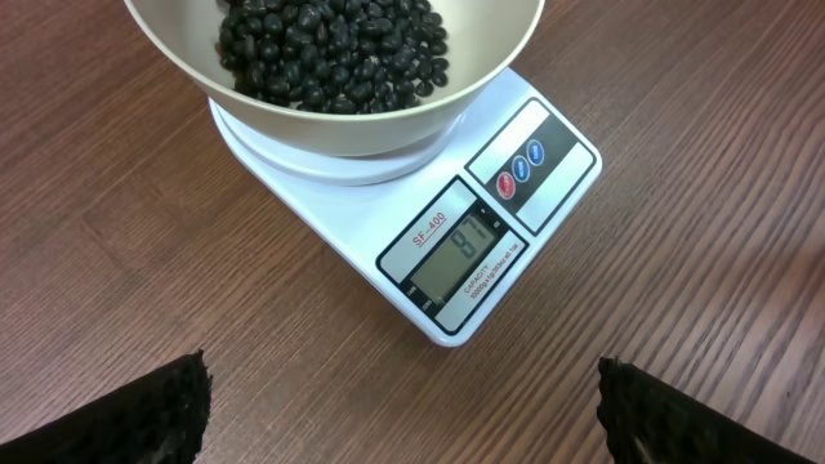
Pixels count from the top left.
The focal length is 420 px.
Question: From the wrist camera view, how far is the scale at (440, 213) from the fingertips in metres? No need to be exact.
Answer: I estimate 0.14 metres.

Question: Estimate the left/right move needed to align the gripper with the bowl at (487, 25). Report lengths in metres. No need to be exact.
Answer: It's 0.04 metres right.

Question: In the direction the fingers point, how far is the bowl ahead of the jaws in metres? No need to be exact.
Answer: Something like 0.16 metres.

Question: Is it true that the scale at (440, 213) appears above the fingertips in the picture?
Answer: Yes.

